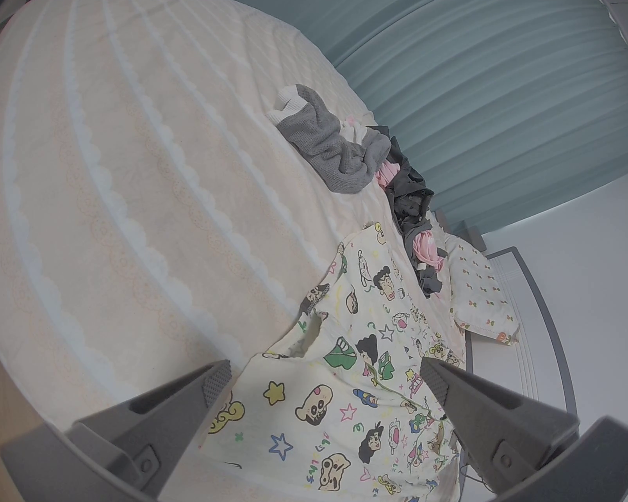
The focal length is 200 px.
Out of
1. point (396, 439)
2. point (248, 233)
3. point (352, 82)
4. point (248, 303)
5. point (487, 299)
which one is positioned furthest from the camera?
point (352, 82)

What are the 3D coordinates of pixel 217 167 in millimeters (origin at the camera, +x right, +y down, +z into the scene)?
(-106, -92, 202)

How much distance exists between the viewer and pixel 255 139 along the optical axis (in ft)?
0.840

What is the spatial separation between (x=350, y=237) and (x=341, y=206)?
6.3cm

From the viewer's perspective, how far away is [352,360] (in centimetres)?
20.8

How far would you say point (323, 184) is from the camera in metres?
0.335

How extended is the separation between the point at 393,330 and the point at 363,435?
0.177 metres

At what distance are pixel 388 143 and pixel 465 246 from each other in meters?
0.927

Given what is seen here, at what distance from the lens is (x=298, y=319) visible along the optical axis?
204 millimetres

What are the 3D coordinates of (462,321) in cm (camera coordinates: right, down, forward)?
(62.3, 29.3, 69.4)

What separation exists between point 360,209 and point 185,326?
35.1 centimetres

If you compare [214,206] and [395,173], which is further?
[395,173]

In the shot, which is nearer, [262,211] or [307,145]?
[262,211]

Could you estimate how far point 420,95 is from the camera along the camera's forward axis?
103.3cm

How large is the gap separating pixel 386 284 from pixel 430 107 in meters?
1.385

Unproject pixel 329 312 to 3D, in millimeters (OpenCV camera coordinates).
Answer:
(19, 74, 234)

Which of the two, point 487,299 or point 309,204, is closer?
point 309,204

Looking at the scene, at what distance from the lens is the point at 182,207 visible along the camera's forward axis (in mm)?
162

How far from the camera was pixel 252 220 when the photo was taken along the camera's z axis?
213mm

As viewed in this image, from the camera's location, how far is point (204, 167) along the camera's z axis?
19.1cm

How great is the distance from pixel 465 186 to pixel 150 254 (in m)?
1.773

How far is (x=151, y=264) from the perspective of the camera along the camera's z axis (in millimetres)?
129

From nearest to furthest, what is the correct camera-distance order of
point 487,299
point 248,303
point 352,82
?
point 248,303 → point 487,299 → point 352,82
